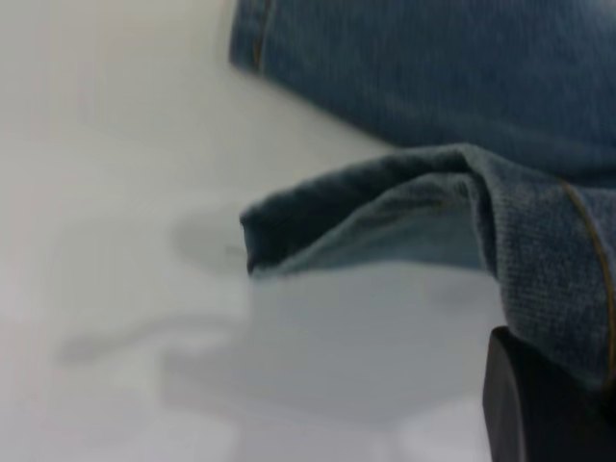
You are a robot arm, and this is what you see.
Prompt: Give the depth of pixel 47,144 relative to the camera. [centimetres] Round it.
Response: 27 centimetres

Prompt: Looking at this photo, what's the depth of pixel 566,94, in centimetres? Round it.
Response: 28 centimetres

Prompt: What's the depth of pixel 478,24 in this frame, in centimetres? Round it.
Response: 28 centimetres

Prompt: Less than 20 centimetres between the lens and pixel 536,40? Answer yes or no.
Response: No

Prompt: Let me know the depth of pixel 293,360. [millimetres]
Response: 272 millimetres

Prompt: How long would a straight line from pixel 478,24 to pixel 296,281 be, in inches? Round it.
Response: 6 inches

